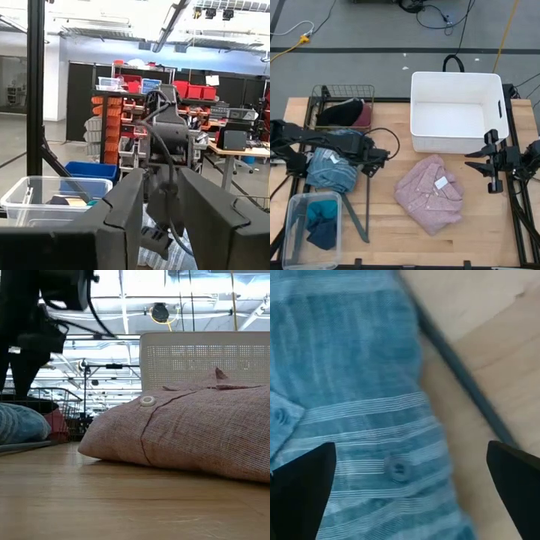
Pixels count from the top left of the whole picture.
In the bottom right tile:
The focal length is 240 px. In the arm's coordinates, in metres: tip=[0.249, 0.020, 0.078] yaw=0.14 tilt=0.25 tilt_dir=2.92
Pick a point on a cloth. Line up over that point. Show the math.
Cloth: pixel (408, 496)
Going straight down, the gripper lands at: (417, 428)
Offset right in the picture: about -0.003 m
Offset up in the picture: about -0.033 m
Picture right, in the arm's axes = (cos(yaw), sin(yaw)) = (cos(0.14), sin(0.14)) = (0.990, 0.140)
Picture up, in the arm's axes = (-sin(yaw), cos(yaw)) = (-0.140, 0.990)
Move = offset right * picture right + offset up * picture up = -0.003 * (0.990, 0.140) + (-0.033) * (-0.140, 0.990) = (0.002, -0.033) m
Target = tip + move = (0.249, 0.020) + (0.002, -0.033) = (0.251, -0.013) m
Distance to move = sqrt(0.002^2 + (-0.033)^2) = 0.033 m
Lined up already (within 0.02 m)? 0.033 >= 0.02, so no
